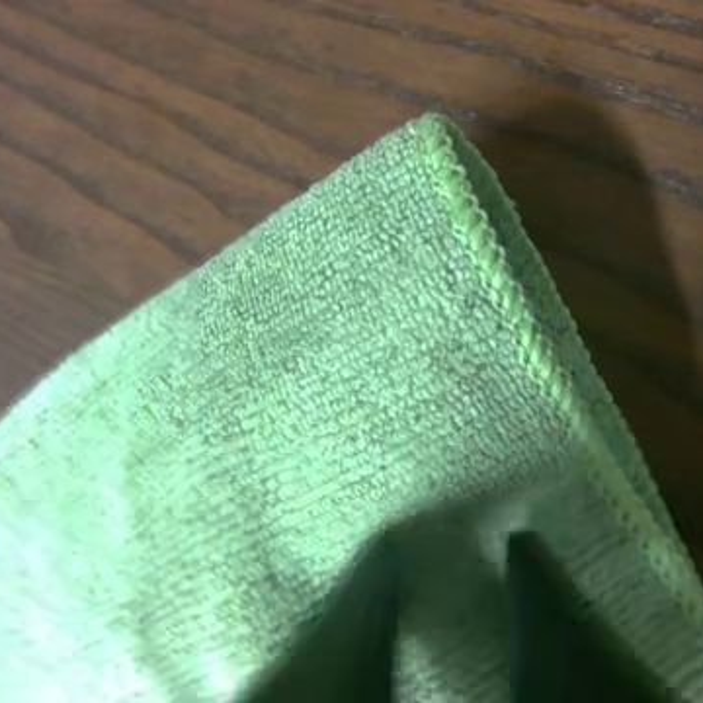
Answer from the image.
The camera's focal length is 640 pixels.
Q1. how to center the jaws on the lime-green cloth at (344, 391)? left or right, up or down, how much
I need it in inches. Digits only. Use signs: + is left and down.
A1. [0.6, -0.8]

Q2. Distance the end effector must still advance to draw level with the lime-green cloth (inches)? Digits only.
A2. 0.8

